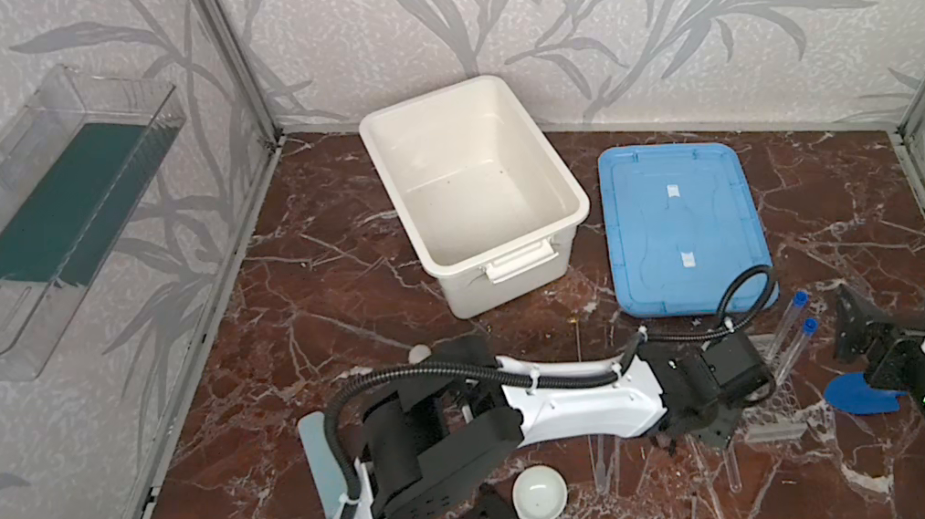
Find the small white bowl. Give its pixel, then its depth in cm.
(539, 492), 82.5 cm
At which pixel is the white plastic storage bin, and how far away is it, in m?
(494, 210), 1.118 m
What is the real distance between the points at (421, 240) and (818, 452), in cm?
58.2
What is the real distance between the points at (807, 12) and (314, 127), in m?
0.898
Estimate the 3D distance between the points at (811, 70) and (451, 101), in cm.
63.7
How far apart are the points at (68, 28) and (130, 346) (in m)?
0.411
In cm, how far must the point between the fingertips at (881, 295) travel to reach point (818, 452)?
29.2
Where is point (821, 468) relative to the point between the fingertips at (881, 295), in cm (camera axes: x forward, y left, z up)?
16.6, -0.3, -24.8
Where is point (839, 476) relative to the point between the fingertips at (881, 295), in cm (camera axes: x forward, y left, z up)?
16.2, -2.4, -25.6
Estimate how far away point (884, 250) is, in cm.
107.9
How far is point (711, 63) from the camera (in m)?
1.182
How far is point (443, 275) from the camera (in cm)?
84.8
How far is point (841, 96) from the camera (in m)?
1.241
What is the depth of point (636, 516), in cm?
81.7
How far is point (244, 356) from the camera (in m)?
0.959
